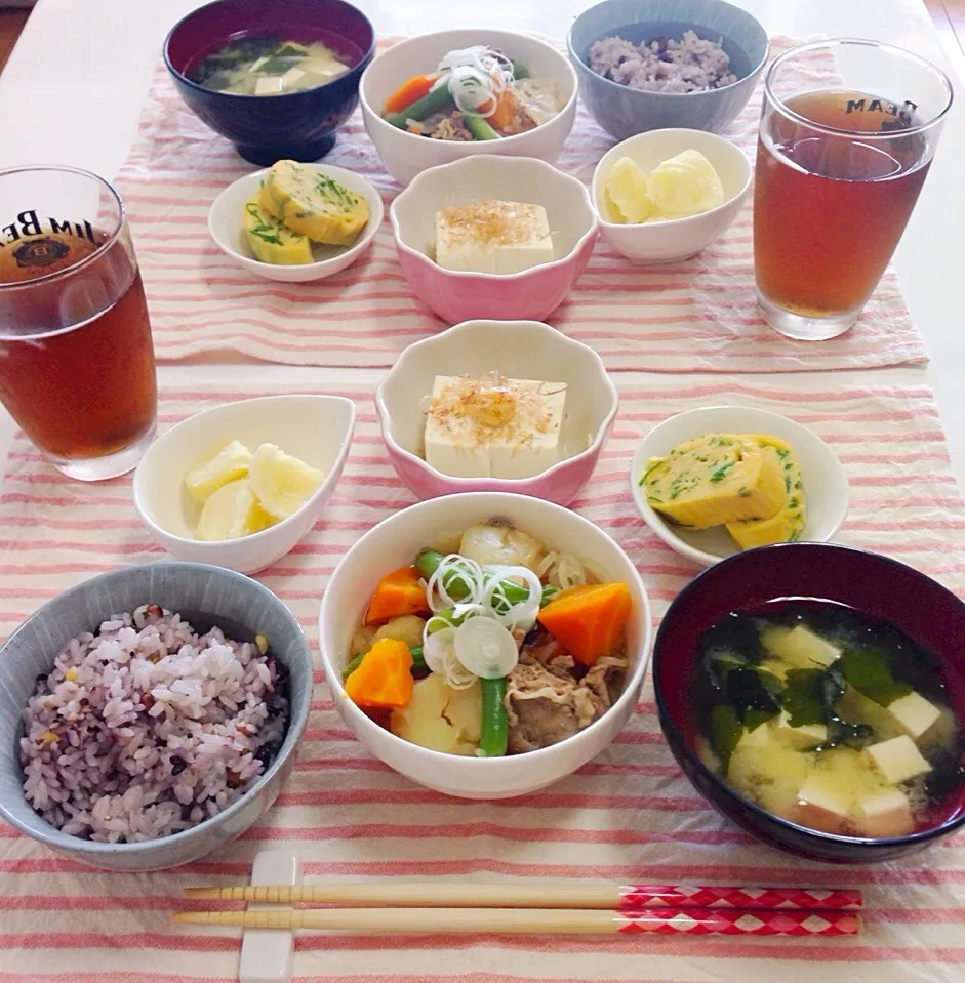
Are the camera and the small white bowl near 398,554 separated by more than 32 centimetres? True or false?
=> true
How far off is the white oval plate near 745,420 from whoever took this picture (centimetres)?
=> 62.2 centimetres
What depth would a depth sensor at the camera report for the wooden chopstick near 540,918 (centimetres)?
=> 49.4 centimetres
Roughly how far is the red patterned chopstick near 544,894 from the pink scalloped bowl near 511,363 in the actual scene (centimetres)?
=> 25.9 centimetres
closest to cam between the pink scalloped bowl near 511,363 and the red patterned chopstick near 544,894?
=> the red patterned chopstick
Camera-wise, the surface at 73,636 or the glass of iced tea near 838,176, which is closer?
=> the surface at 73,636
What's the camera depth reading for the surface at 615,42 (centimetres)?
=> 80.4 centimetres
